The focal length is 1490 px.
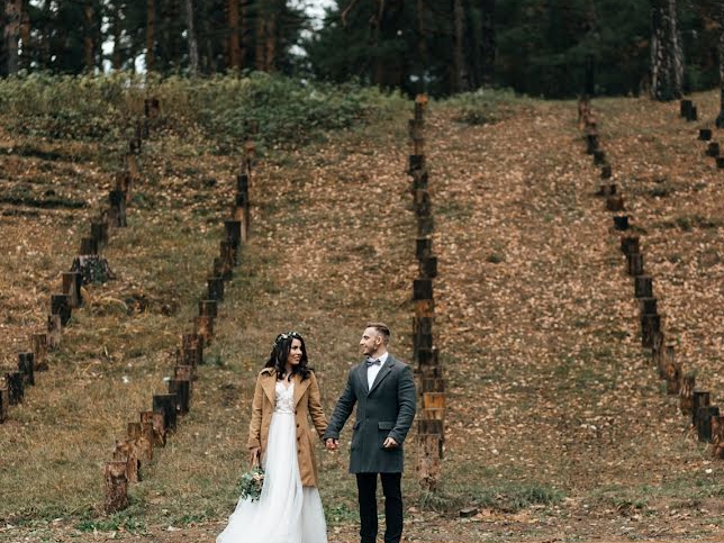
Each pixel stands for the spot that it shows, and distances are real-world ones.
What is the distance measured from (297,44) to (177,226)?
2729 centimetres

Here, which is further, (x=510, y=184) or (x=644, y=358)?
(x=510, y=184)

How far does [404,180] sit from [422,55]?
2220cm

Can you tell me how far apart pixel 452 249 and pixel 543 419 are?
693 centimetres

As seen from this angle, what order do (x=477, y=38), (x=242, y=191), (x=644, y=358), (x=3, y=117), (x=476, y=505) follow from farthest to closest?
1. (x=477, y=38)
2. (x=3, y=117)
3. (x=242, y=191)
4. (x=644, y=358)
5. (x=476, y=505)

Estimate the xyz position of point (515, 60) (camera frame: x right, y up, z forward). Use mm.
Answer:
(5472, 7543, 53482)

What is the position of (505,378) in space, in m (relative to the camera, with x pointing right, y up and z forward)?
(1.97, -1.47, 20.50)

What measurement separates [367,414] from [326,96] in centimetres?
2380

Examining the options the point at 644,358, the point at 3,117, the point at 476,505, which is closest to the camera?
the point at 476,505

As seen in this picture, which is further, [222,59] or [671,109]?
[222,59]

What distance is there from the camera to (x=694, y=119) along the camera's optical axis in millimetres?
33503

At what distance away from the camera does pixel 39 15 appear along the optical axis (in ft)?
164

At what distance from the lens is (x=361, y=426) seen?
11.8 meters

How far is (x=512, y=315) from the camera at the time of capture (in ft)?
74.9

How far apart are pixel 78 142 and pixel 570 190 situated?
412 inches

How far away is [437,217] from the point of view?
27.2 metres

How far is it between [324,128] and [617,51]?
20.8 m

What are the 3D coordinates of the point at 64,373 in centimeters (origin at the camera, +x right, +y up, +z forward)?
(-421, -145, 2093)

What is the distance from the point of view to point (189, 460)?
17.2 metres

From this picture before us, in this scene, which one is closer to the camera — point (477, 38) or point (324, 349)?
point (324, 349)

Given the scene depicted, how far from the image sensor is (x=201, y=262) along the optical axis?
25392mm

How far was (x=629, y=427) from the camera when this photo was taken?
18683 mm

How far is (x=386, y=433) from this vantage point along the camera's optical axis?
38.5 feet
